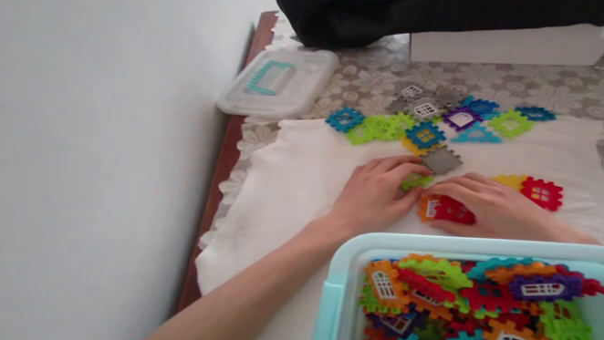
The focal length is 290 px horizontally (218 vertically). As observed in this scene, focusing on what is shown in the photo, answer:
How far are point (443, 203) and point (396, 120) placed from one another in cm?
18.7

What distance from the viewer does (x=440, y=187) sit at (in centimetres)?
30.7

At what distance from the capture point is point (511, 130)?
372 mm

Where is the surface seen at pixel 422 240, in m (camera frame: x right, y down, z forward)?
(0.095, 0.075, 0.216)

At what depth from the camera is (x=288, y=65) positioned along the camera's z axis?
61.8cm

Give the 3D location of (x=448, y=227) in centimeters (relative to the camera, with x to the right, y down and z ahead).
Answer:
(17.1, 9.2, 31.1)

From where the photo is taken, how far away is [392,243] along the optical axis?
0.736ft

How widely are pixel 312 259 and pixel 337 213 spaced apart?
0.068 m

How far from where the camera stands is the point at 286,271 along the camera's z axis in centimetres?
30.6

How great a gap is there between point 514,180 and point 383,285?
25.5cm

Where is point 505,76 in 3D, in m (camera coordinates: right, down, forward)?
(0.372, -0.232, 0.460)

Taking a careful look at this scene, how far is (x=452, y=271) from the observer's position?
216 mm

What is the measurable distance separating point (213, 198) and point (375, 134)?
0.270 metres

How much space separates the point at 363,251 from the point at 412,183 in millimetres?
192

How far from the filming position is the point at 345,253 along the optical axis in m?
0.231

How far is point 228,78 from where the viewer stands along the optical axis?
64.4 centimetres

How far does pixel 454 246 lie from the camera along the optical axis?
20.9cm

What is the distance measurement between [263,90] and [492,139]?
42.7 centimetres
